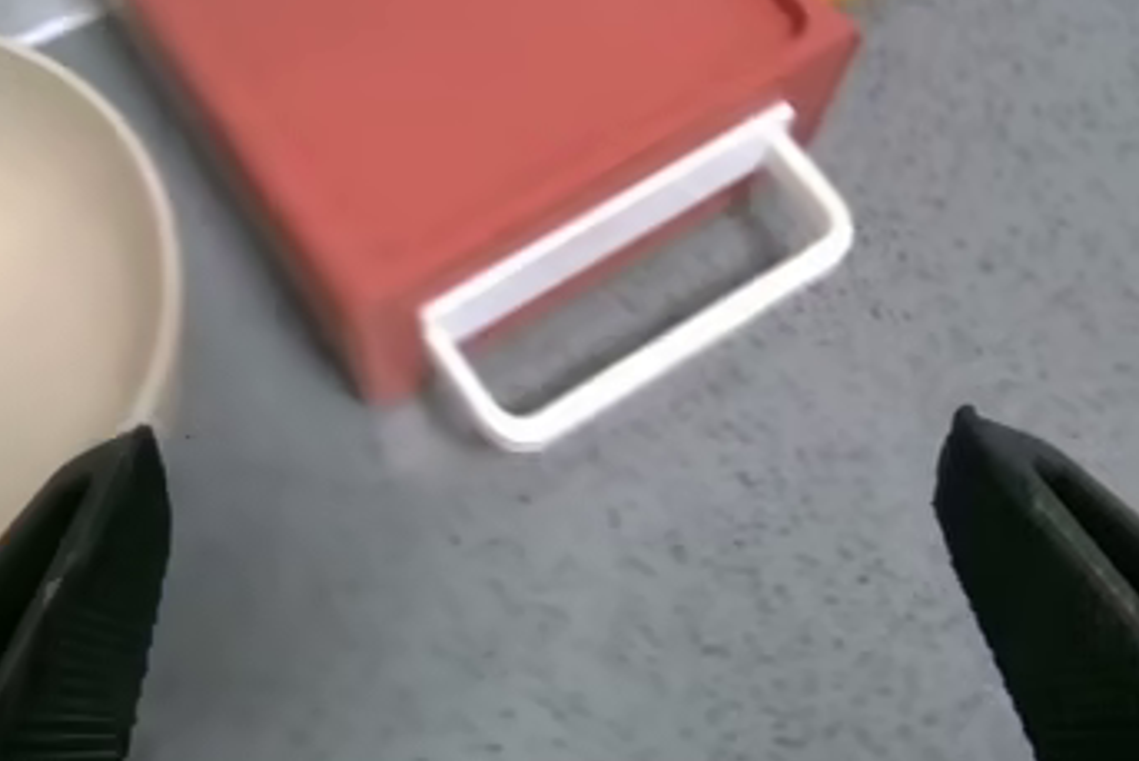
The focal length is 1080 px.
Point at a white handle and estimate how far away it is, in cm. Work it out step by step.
Position in the image: (758, 144)
Endpoints: (455, 393), (824, 181)
Size in the image = sqrt((824 - 455)^2 + (393 - 181)^2) = 426 px
True size: about 15.0 cm
Depth = focal length * true size / size in the image = 1080 * 15.0 / 426 = 38.0 cm
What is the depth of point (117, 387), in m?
0.355
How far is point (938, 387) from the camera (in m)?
0.397
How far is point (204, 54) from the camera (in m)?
0.344
